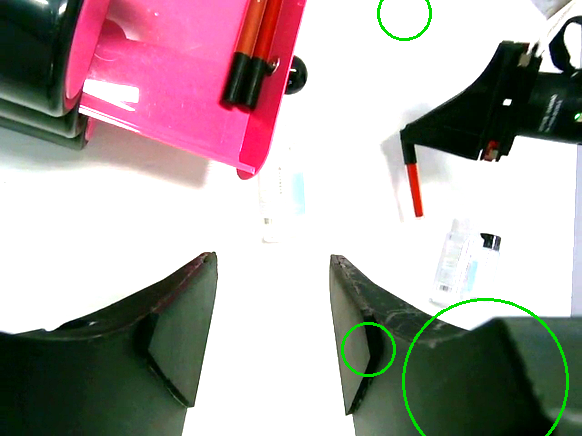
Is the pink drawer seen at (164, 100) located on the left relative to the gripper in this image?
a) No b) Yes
b
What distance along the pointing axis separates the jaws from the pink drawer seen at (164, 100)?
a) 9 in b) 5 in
b
